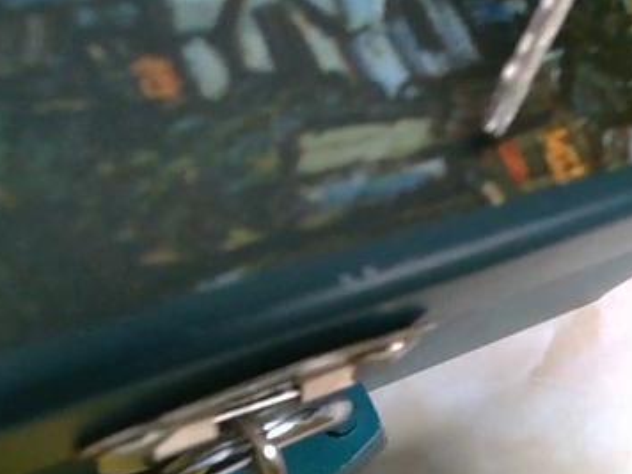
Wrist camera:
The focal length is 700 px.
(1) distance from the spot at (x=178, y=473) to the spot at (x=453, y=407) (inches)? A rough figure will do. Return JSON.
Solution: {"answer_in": 2}
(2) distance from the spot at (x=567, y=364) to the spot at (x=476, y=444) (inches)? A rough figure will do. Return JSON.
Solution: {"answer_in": 1}
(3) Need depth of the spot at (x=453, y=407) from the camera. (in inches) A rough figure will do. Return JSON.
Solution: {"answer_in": 4}
